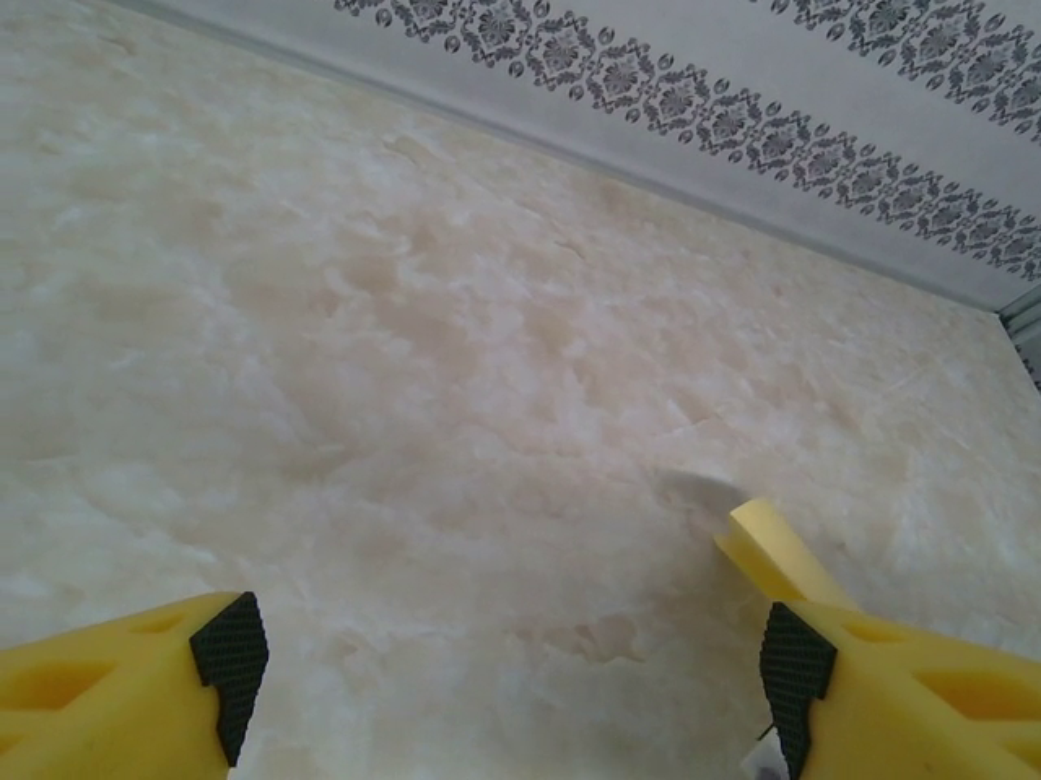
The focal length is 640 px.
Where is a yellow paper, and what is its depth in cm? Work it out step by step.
Pixel: (778, 550)
Opposite edges: (760, 587), (806, 549)
Span in the image = sqrt((806 - 760)**2 + (587 - 549)**2) = 60 px
Real span ~ 3.6 cm
Distance from the camera = focal length * real span / span in the image = 640 * 3.6 / 60 = 38.4 cm
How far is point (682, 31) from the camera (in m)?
0.54
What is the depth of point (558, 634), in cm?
35.4
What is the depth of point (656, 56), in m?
0.56
